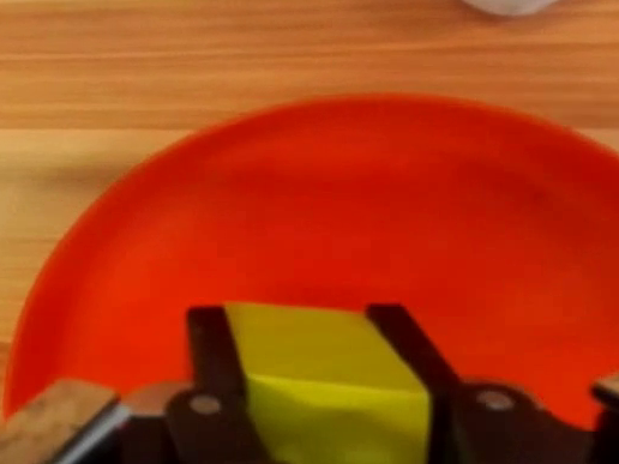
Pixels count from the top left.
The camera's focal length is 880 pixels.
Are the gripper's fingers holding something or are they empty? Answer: The gripper's fingers are holding something between them.
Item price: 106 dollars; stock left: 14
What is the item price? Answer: The item price is 106 dollars.
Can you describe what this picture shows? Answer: A dark gripper holds a yellow block over a round red plate on a wooden surface.
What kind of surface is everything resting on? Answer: A light brown wooden surface
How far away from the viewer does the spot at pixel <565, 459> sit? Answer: around 11.3 centimeters
